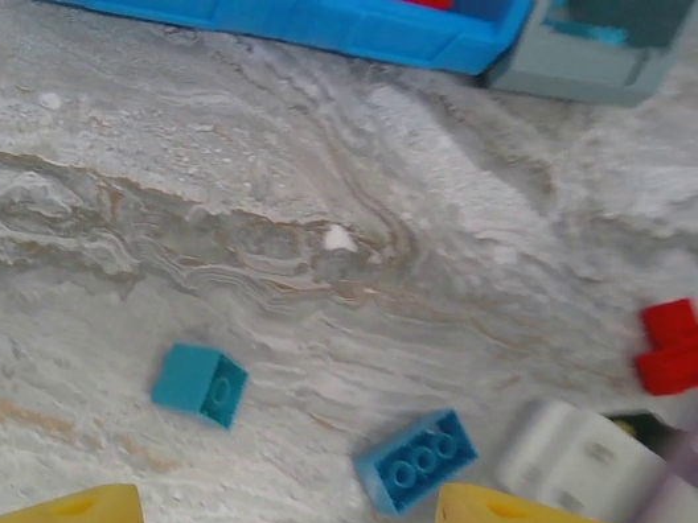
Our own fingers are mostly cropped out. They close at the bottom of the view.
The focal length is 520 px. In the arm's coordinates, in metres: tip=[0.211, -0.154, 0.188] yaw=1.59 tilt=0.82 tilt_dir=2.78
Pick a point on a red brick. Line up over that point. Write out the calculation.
Red brick: pixel (672, 353)
Spot straight below the gripper: (154, 489)
Offset right in the image ~ 0.357 m
Offset up in the image ~ 0.091 m
Image right, in the arm's axes = (cos(yaw), sin(yaw)) = (cos(1.59), sin(1.59)) = (-0.019, 1.000)
Image up, in the arm's axes = (-sin(yaw), cos(yaw)) = (-1.000, -0.019)
Move = offset right * image right + offset up * image up = 0.357 * (-0.019, 1.000) + 0.091 * (-1.000, -0.019) = (-0.098, 0.355) m
New position = tip + move = (0.211, -0.154) + (-0.098, 0.355) = (0.113, 0.201) m
Length of the move = sqrt((-0.098)**2 + 0.355**2) = 0.368 m
Already lined up (within 0.02 m)? 0.368 >= 0.02, so no
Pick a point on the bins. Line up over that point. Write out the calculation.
Bins: pixel (354, 33)
Spot straight below the gripper: (154, 489)
Offset right in the image ~ 0.095 m
Offset up in the image ~ 0.266 m
Image right, in the arm's axes = (cos(yaw), sin(yaw)) = (cos(1.59), sin(1.59)) = (-0.019, 1.000)
Image up, in the arm's axes = (-sin(yaw), cos(yaw)) = (-1.000, -0.019)
Move = offset right * image right + offset up * image up = 0.095 * (-0.019, 1.000) + 0.266 * (-1.000, -0.019) = (-0.268, 0.090) m
New position = tip + move = (0.211, -0.154) + (-0.268, 0.090) = (-0.057, -0.064) m
Length of the move = sqrt((-0.268)**2 + 0.090**2) = 0.283 m
Already lined up (within 0.02 m)? 0.283 >= 0.02, so no
